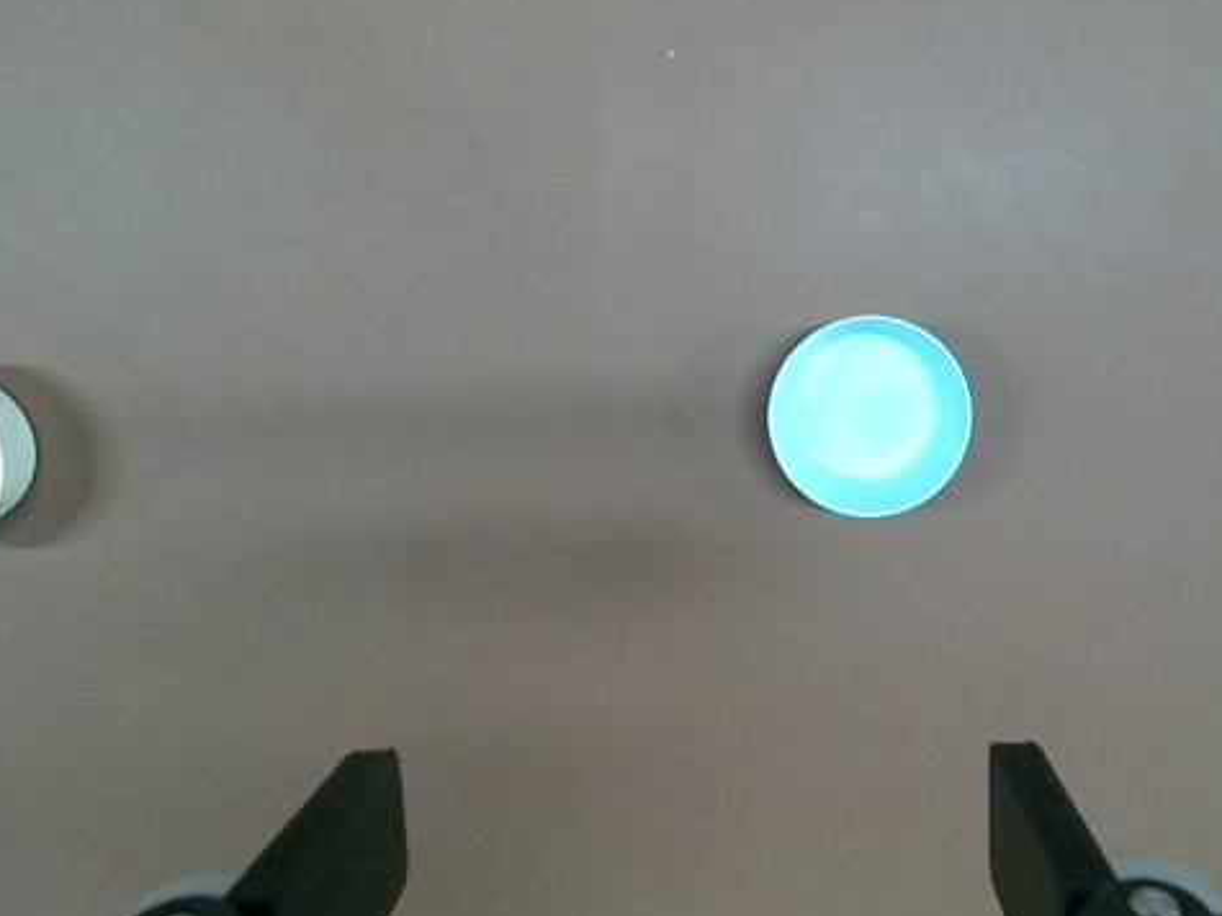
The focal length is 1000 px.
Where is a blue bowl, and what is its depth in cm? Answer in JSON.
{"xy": [870, 415], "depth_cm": 62.3}
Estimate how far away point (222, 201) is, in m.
0.624
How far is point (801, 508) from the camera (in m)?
0.640
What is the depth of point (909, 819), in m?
0.665
